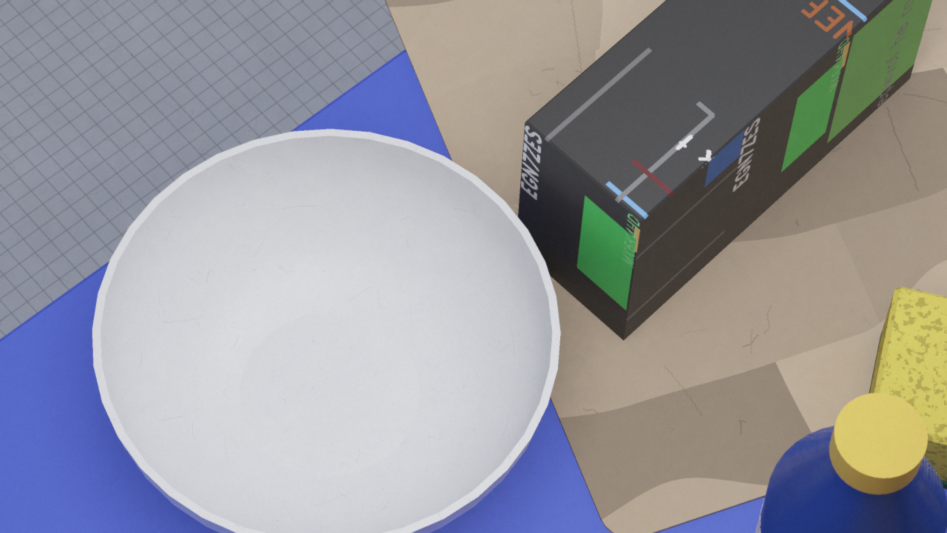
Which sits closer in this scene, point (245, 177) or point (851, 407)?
point (851, 407)

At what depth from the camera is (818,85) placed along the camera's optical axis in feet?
3.868

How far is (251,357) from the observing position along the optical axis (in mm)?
1203

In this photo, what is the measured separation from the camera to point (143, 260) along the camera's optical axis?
3.871 feet

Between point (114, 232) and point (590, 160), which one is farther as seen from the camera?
point (114, 232)

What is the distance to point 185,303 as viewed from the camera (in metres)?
1.198

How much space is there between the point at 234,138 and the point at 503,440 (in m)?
0.893

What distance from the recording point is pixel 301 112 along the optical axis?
6.683 feet

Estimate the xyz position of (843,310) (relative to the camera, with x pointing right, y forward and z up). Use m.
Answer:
(0.147, 1.221, -0.017)

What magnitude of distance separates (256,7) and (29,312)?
0.883 feet

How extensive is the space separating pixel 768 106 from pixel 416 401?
17.9 cm

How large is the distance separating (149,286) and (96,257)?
31.76 inches

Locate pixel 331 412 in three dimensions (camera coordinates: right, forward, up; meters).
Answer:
(-0.055, 1.193, -0.057)

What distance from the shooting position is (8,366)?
1.203m

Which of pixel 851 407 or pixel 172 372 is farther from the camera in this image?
pixel 172 372

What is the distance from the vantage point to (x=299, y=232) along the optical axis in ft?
3.981

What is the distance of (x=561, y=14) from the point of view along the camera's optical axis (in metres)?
1.283
